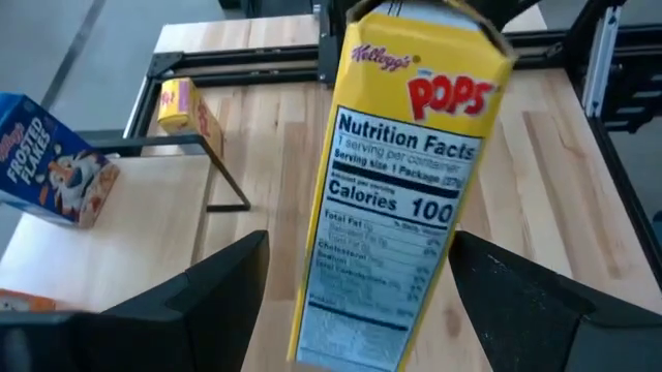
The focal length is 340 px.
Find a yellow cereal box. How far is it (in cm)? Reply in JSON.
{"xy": [428, 60], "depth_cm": 7.4}
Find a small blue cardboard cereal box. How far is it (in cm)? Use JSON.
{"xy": [58, 176], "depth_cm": 29.6}
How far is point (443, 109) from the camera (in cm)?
7.7
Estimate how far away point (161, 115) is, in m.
0.432
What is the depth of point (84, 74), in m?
1.916
